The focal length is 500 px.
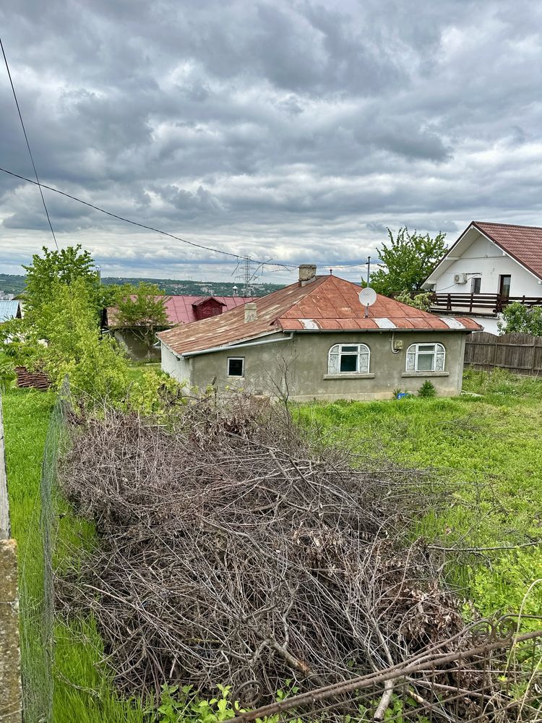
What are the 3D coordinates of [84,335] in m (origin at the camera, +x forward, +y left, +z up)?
(10.15, 3.79, 0.52)

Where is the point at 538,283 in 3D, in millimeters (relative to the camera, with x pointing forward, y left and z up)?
(24922, -13305, 3907)

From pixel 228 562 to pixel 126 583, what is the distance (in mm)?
880

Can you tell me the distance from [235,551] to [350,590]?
102cm

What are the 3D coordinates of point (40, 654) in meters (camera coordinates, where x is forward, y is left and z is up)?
(2.94, 1.36, -1.72)

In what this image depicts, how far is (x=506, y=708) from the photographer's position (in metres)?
2.65

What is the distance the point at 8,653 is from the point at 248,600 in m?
2.41

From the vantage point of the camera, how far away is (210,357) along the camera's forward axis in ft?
50.8

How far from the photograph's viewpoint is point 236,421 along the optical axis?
7176 millimetres

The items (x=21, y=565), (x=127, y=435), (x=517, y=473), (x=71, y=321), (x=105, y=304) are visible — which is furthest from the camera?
(x=105, y=304)

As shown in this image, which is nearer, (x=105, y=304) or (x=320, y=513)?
(x=320, y=513)

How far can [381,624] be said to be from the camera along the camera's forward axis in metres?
3.66

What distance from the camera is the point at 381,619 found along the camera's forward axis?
3.74m

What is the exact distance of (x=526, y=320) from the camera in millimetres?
21906

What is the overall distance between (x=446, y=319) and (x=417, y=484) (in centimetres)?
1219

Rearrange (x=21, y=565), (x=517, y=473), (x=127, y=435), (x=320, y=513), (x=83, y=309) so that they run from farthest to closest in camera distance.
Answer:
1. (x=83, y=309)
2. (x=517, y=473)
3. (x=127, y=435)
4. (x=320, y=513)
5. (x=21, y=565)

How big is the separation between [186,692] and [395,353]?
14411 millimetres

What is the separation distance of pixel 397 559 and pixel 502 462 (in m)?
6.24

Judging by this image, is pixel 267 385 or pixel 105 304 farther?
pixel 105 304

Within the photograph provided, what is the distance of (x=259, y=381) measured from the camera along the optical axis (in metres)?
15.7

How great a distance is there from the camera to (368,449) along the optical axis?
8.71m

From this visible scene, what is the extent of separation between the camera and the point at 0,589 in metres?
1.69

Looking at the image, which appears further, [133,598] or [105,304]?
[105,304]
